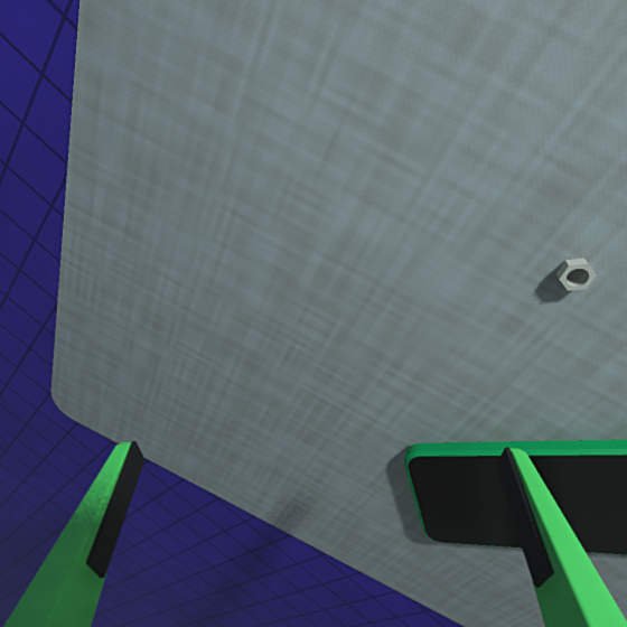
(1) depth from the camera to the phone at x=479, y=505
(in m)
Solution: 0.210 m.
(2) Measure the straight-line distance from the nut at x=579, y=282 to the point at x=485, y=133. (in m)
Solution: 0.061 m.
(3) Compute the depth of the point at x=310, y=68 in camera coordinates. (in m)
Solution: 0.141 m.
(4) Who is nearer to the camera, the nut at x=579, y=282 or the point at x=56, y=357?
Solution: The nut at x=579, y=282.
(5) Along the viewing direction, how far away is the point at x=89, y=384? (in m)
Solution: 0.257 m.
